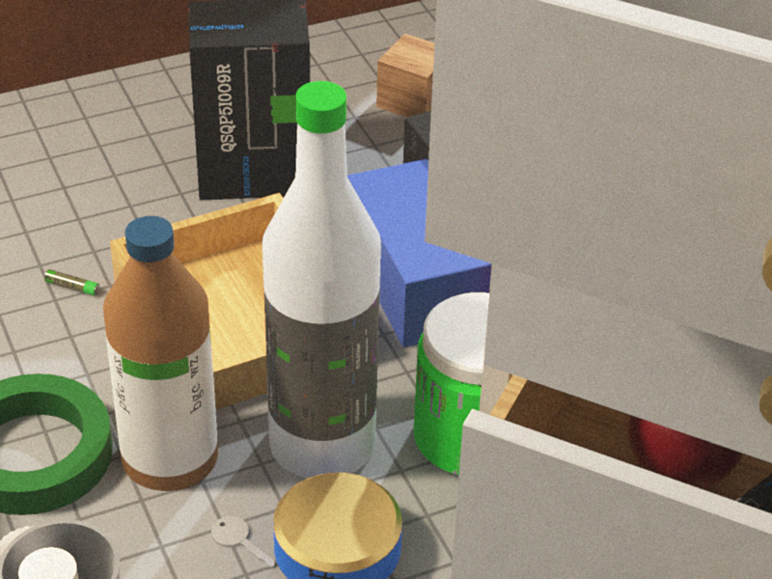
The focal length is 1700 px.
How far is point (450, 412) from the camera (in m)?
1.15
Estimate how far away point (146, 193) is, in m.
1.41
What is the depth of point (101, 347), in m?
1.28
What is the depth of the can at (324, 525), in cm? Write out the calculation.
Real span ~ 8.4 cm
Opposite edges: (273, 525), (401, 525)
Apparent span = 401 - 273 = 128 px
Distance = focal length * real span / apparent span = 1700 * 8.4 / 128 = 111.6 cm
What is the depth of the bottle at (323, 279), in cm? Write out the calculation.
Real span ~ 7.4 cm
Opposite edges: (263, 279), (379, 279)
Apparent span = 379 - 263 = 116 px
Distance = focal length * real span / apparent span = 1700 * 7.4 / 116 = 108.4 cm
